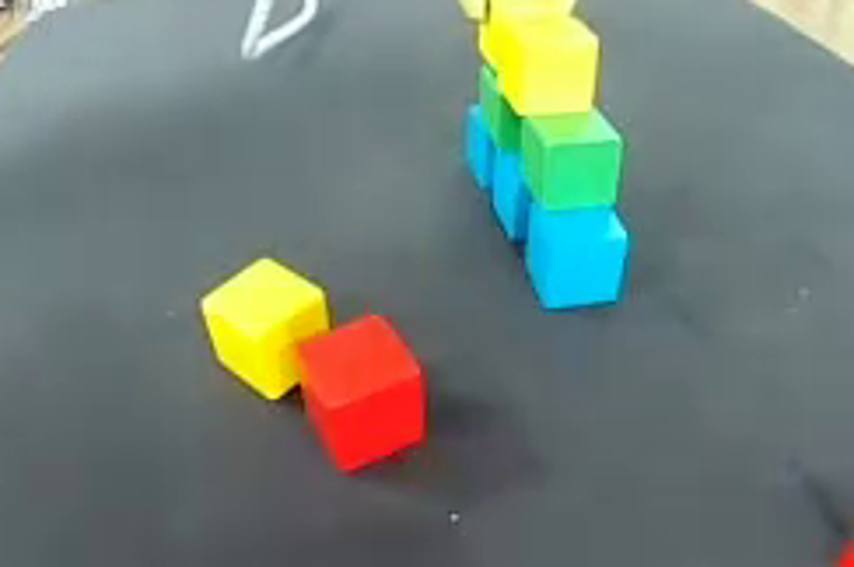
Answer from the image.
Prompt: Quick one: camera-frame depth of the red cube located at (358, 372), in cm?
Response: The range from the camera to the red cube located at (358, 372) is 20.7 centimeters.

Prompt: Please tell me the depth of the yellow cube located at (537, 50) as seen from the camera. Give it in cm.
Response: Relative to the camera, the yellow cube located at (537, 50) sits at a depth of 24.8 centimeters.

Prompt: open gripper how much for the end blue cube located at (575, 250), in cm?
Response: Width-wise, the end blue cube located at (575, 250) comes in at 3.6 centimeters.

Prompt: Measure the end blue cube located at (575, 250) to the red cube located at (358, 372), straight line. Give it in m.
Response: A string stretched from the end blue cube located at (575, 250) to the red cube located at (358, 372) would measure 0.097 meters.

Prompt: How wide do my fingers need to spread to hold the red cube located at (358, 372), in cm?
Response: The width of the red cube located at (358, 372) is 3.4 centimeters.

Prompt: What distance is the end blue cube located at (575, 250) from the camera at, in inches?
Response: From the viewpoint of this photo, the end blue cube located at (575, 250) is 10.4 inches away.

